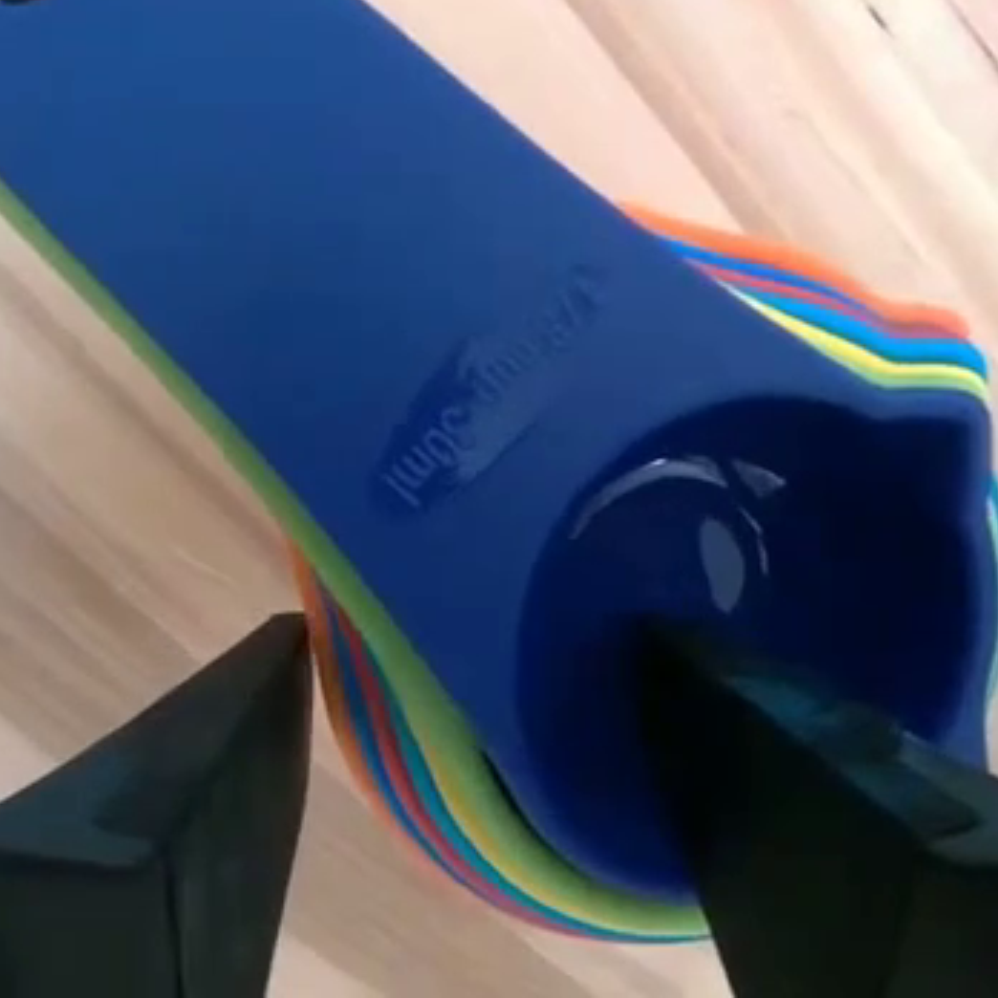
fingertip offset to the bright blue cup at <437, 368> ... 0.7 centimeters left, 3.9 centimeters up, 2.4 centimeters back
